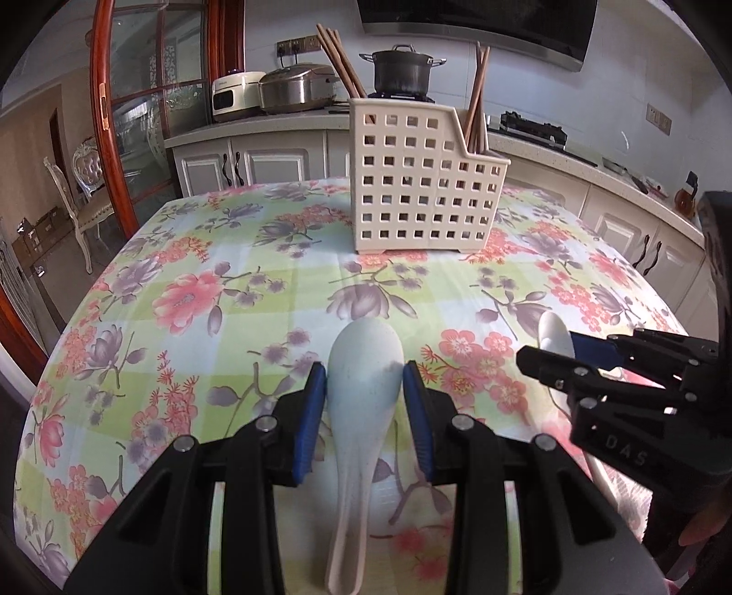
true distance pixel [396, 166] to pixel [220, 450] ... 22.9 cm
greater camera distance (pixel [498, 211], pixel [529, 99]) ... Pixel [529, 99]
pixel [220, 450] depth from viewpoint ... 6.9 cm
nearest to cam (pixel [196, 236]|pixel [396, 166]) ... Pixel [396, 166]
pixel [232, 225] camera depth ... 33.2 cm
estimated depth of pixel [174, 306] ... 21.7 cm
